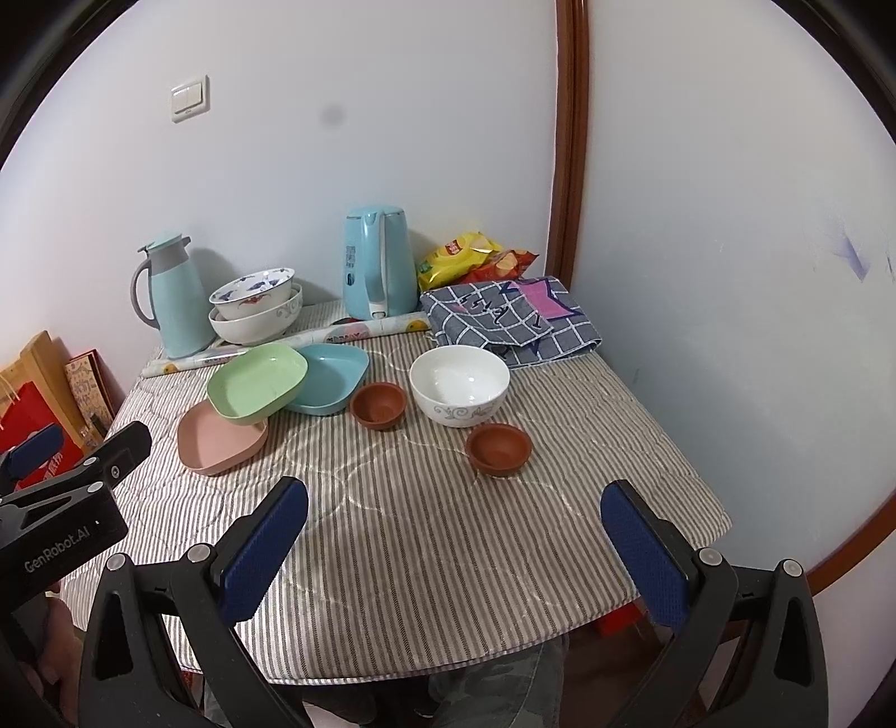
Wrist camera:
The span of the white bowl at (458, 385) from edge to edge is 11.8 cm.
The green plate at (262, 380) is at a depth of 44.1 cm.
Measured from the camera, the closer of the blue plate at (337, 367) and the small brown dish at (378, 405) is the small brown dish.
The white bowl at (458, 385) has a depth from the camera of 45.9 cm.
